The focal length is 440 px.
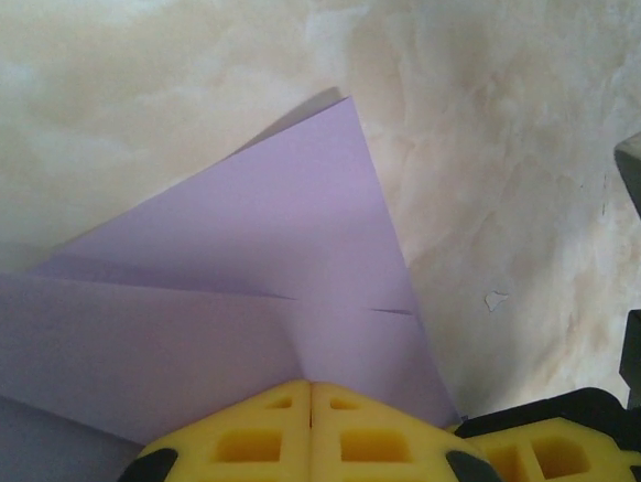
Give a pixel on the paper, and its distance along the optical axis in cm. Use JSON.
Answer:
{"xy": [270, 255], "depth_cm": 8.8}

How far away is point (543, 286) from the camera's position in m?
0.178

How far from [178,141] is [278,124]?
0.022m

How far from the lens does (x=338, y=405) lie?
8.1 cm

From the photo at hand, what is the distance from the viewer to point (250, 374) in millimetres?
85

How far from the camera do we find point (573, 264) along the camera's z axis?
0.199m

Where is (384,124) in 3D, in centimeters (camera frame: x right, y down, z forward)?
(1.6, -2.9, 10.9)

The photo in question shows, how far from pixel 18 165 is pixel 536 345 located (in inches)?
7.24

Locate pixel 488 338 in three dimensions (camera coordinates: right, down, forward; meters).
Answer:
(0.058, 0.033, 0.150)

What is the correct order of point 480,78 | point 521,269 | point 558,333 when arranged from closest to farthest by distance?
point 480,78, point 521,269, point 558,333

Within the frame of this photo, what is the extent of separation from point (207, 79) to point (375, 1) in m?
0.051

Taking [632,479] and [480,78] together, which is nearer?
[632,479]

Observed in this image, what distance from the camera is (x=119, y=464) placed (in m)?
0.070

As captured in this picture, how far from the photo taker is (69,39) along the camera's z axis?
0.062 meters

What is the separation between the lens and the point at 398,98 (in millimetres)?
111

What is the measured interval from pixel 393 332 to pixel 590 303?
0.506 feet

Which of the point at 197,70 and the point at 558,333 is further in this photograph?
the point at 558,333

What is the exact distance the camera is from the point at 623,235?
247mm
